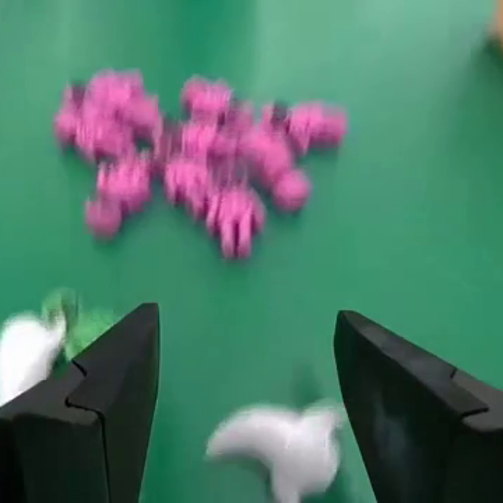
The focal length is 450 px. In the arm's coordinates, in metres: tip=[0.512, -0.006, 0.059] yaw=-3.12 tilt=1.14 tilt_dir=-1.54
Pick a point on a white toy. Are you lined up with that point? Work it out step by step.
White toy: at (284, 438)
Where the gripper would land if it went straight down: (244, 383)
Offset right in the image ~ 0.009 m
Offset up in the image ~ -0.017 m
Image right, in the arm's axes = (cos(yaw), sin(yaw)) = (cos(-3.12), sin(-3.12)) = (-1.000, -0.022)
Image up, in the arm's axes = (-sin(yaw), cos(yaw)) = (0.022, -1.000)
Move = offset right * image right + offset up * image up = 0.009 * (-1.000, -0.022) + (-0.017) * (0.022, -1.000) = (-0.009, 0.017) m
Target = tip + move = (0.512, -0.006) + (-0.009, 0.017) = (0.503, 0.011) m
Distance to move = sqrt((-0.009)**2 + 0.017**2) = 0.019 m
Lined up (within 0.02 m)? 0.019 < 0.02, so yes
